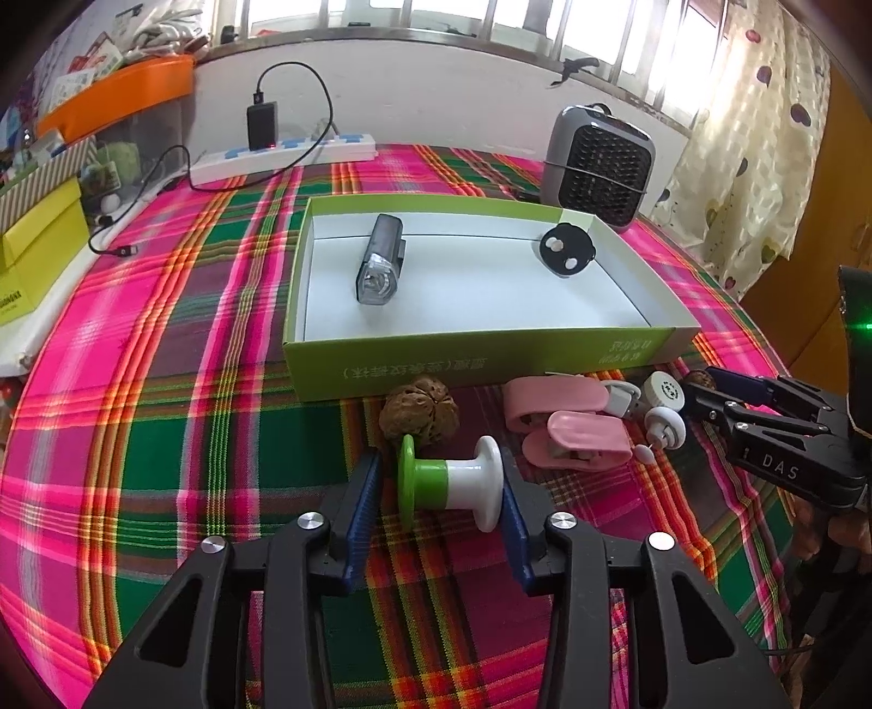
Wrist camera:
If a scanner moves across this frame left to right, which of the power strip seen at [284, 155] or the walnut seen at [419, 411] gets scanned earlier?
the power strip
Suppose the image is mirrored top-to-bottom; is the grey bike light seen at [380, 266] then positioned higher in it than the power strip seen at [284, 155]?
yes
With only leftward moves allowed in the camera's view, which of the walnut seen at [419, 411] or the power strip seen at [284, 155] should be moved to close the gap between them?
the walnut
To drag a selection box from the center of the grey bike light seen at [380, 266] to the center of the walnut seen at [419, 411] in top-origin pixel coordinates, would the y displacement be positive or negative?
positive
